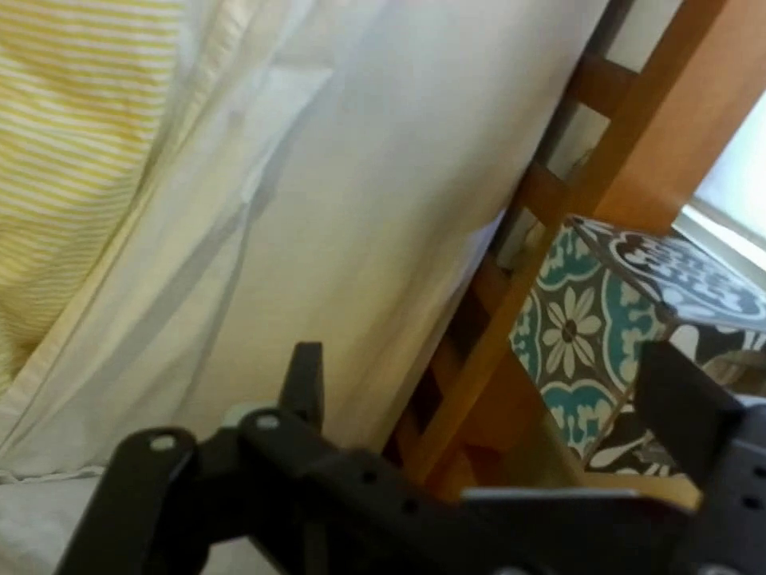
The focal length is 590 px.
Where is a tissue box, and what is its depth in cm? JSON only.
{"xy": [630, 288], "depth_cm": 32.2}
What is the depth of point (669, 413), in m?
0.143
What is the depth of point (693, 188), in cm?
39.8
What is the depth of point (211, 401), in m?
0.554
